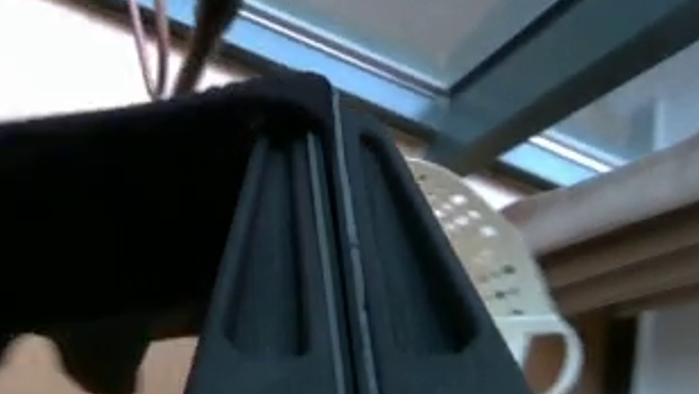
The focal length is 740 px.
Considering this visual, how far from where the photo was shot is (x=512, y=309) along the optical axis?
1.26 m

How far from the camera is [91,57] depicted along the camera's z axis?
136.9 centimetres

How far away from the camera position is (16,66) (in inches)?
51.39

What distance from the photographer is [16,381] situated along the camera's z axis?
3.835 feet

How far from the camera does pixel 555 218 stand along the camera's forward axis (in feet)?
4.61
